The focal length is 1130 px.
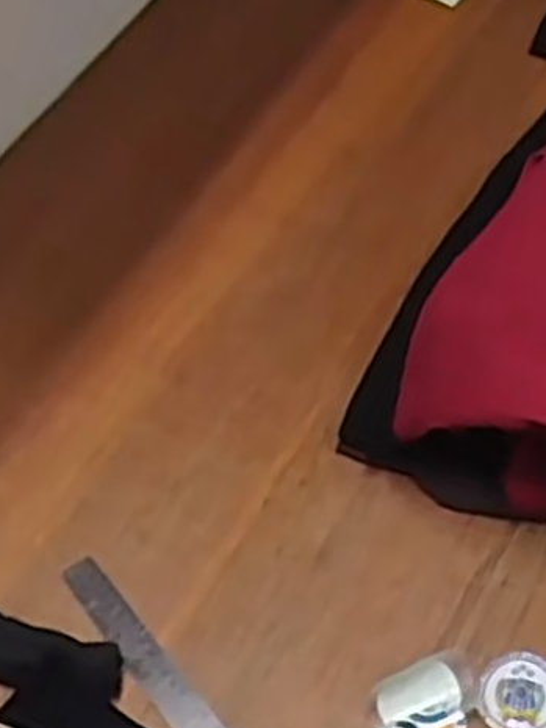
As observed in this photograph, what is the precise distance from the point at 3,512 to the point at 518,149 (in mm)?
590

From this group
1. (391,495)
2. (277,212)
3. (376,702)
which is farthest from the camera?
(277,212)

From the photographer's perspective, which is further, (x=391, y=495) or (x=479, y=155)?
(x=479, y=155)

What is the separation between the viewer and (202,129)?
1.149 meters

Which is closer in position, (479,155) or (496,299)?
(496,299)

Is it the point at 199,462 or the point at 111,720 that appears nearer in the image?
the point at 111,720

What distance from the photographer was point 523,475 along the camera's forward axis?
79.7cm

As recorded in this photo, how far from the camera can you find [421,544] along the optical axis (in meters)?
0.845

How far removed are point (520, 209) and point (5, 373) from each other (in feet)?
1.480

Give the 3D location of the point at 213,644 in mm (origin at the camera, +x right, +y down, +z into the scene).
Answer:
(-43, 201, 799)

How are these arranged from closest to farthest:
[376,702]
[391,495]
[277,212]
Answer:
[376,702], [391,495], [277,212]

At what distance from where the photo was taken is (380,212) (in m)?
1.080

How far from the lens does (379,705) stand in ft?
2.466

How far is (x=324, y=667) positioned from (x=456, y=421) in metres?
0.199

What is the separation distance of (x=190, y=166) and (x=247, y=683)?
0.533 metres

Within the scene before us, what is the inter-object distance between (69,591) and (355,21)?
695mm

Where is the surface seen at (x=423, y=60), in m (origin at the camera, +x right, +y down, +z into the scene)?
(0.158, -0.312, 1.202)

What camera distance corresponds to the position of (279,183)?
43.20 inches

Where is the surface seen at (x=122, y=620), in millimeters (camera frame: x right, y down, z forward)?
(-109, 187, 817)

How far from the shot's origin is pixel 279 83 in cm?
118.5

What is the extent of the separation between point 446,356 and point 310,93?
0.433m

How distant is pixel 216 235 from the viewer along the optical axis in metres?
1.068

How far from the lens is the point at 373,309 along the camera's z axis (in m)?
0.992
